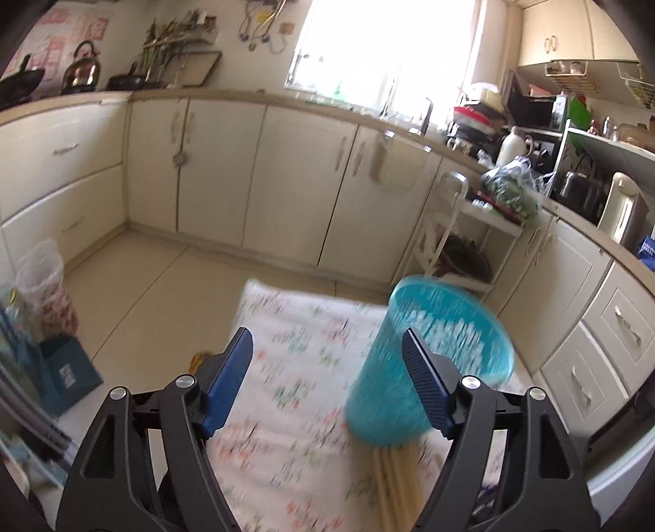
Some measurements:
Point (117, 323) sits 0.66 m from the camera.
The depth of point (427, 103) is 1.13 m.
The depth of point (520, 292) is 0.76 m.
Depth comparison of point (409, 390) and point (169, 298): the farther is point (169, 298).
The straight-line distance between point (117, 323) and point (427, 103) is 1.81 m.
In this image, the depth of point (221, 104) is roughly 0.81 m.
The camera depth at point (184, 219) is 1.09 m.
